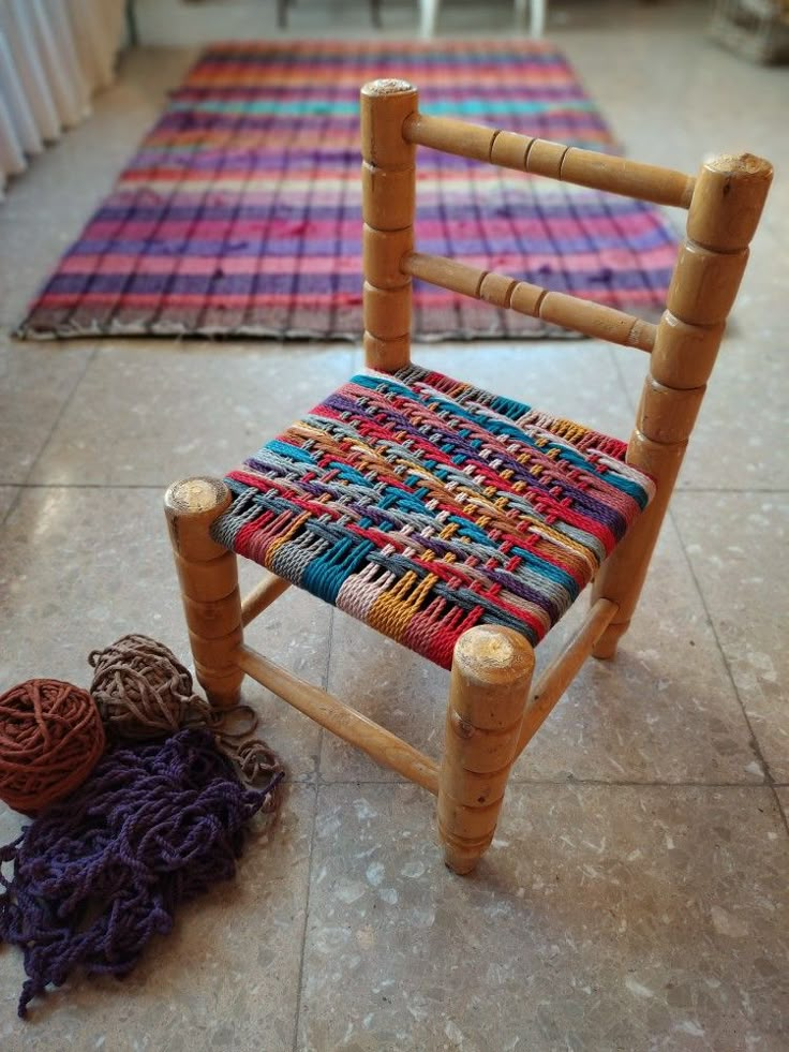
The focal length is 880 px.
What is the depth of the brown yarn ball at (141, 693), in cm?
90.2
